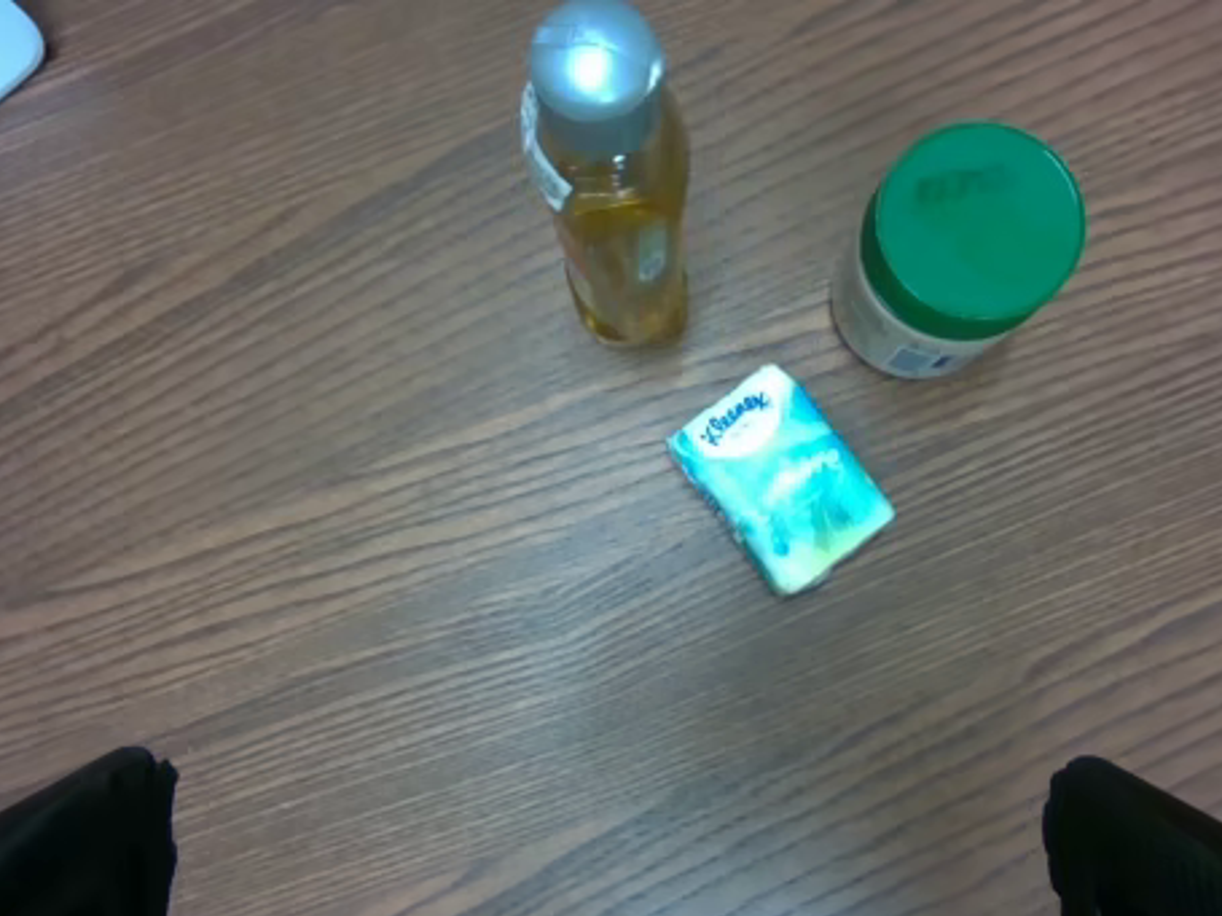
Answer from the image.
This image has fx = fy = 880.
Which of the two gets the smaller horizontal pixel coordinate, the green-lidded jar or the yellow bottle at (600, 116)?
the yellow bottle

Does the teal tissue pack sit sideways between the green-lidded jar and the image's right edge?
no

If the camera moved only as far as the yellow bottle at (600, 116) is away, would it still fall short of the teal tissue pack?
yes

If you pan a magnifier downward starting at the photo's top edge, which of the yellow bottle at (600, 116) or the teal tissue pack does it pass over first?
the yellow bottle

